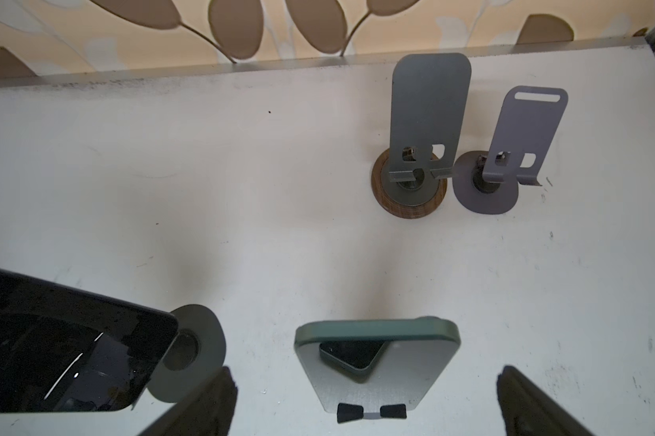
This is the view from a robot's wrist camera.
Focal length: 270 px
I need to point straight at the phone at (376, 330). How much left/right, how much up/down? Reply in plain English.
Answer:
Shift it 5 mm right and 7 mm up.
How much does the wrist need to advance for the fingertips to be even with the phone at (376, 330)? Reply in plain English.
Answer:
About 17 mm.
